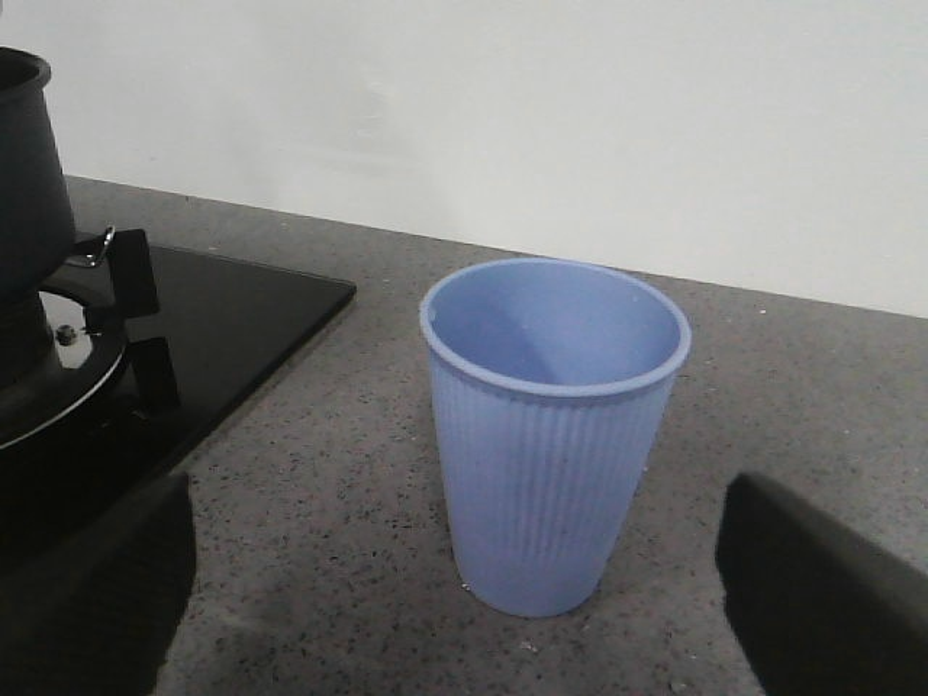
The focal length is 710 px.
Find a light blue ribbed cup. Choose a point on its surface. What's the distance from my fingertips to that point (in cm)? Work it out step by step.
Where the fingertips would meet: at (473, 525), depth: about 11.7 cm
Light blue ribbed cup: at (556, 355), depth: about 24.9 cm
Forward = object depth - fingertip depth = 24.9 - 11.7 = 13.2 cm
Right of the fingertips: about 3.0 cm
Down from the fingertips: about -2.4 cm
Distance = sqrt(forward^2 + right^2 + down^2) = sqrt(13.2^2 + 3.0^2 + (-2.4)^2) = 13.7 cm
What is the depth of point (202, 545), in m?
0.274
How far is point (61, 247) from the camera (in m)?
0.329
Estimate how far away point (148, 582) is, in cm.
9.8
